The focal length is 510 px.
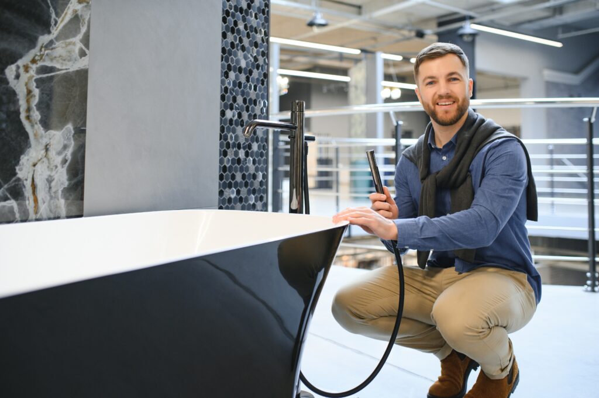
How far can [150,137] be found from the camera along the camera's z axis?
5.44 feet

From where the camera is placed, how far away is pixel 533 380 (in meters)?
1.60

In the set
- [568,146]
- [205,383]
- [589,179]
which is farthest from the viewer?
[568,146]

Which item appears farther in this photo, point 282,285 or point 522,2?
point 522,2

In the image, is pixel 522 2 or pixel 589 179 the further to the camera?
pixel 522 2

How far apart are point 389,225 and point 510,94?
13.9 m

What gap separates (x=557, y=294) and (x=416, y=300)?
1.58 metres

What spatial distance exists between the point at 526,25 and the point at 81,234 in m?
10.0

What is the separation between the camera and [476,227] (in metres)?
1.26

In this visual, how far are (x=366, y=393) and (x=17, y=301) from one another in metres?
1.19

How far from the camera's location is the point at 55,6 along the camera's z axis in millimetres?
1419

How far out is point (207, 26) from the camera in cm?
187

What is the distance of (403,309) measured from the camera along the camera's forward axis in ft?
4.83

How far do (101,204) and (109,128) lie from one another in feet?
0.76

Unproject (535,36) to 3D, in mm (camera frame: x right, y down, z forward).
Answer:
(4582, -3157, 9906)

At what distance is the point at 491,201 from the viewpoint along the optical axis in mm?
1298

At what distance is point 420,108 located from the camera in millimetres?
2463

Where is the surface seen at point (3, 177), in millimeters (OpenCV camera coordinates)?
(-772, -55, 1330)

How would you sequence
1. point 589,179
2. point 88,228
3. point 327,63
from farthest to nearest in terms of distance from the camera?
point 327,63 > point 589,179 > point 88,228

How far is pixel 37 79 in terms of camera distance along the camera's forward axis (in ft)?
4.56

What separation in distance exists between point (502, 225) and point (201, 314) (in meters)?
0.83

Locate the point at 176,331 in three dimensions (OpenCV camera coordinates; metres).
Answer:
(-0.19, 0.21, 0.80)
